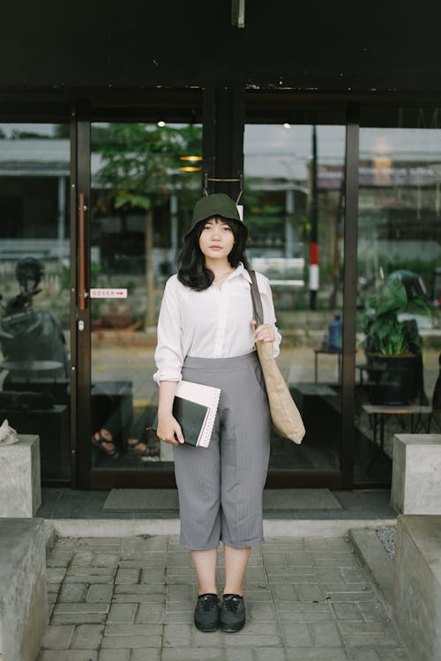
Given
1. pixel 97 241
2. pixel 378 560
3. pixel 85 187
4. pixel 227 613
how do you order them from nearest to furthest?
pixel 227 613, pixel 378 560, pixel 85 187, pixel 97 241

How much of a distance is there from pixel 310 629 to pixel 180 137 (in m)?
4.57

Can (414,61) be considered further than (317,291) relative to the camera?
No

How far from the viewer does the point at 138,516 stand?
4.39 m

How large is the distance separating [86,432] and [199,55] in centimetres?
238

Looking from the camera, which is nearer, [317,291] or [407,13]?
[407,13]

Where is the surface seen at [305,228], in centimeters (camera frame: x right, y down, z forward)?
(85, -102, 769)

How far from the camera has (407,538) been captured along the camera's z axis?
3072 mm

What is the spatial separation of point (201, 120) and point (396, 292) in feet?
6.18

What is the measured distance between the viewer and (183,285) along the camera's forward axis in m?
3.21

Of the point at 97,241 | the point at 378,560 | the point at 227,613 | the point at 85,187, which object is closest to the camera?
the point at 227,613

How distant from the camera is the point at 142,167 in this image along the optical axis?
754 cm

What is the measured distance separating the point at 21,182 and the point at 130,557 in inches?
153

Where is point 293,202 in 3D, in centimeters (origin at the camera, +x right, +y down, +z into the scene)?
(73, -129, 774)

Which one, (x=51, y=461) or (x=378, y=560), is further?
(x=51, y=461)

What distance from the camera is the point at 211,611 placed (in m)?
3.25

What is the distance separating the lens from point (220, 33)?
4375mm

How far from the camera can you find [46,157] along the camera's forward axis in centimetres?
640

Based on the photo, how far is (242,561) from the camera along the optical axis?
329 cm

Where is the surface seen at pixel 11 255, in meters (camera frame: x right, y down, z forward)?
(-1.86, -0.67, 6.84)

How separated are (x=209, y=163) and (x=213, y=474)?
2043mm

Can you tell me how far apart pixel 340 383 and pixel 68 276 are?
245 cm

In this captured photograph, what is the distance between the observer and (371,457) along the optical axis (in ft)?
16.8
